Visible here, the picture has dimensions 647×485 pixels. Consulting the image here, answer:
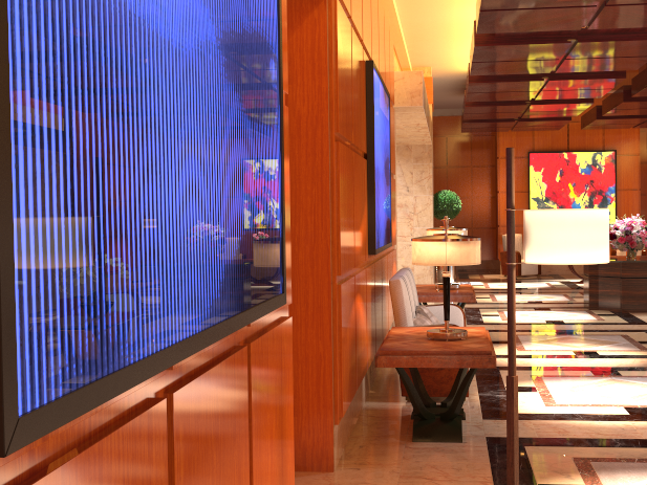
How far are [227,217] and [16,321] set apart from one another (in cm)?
116

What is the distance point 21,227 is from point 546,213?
2.33 meters

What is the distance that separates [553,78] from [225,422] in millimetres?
11374

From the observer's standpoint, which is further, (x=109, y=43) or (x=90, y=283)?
(x=109, y=43)

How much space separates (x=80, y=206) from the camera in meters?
1.40

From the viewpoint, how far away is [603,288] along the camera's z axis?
1344 centimetres

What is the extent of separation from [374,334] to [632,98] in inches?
392

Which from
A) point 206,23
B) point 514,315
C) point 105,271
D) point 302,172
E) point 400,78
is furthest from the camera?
point 400,78

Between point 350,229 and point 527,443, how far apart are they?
172cm

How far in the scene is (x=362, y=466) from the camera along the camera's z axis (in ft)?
17.3

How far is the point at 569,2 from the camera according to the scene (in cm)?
819

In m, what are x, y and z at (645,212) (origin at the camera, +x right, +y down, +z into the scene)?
(8.15, -0.77, 23.42)

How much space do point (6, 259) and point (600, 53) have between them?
10588mm

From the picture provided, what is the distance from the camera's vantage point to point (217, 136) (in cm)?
224

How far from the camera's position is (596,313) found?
13.0m

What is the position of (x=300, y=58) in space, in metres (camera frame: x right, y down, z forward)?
(-0.13, -1.01, 5.12)

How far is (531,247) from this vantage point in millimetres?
3285

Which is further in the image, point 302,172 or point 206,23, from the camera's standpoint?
point 302,172

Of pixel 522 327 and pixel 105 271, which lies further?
pixel 522 327

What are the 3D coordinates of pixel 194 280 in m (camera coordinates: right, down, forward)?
(-0.28, 0.08, 2.02)

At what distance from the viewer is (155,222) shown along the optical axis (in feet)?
5.77

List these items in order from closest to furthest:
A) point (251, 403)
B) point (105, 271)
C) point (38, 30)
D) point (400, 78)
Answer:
point (38, 30) < point (105, 271) < point (251, 403) < point (400, 78)

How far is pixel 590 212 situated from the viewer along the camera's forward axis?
3.20 metres
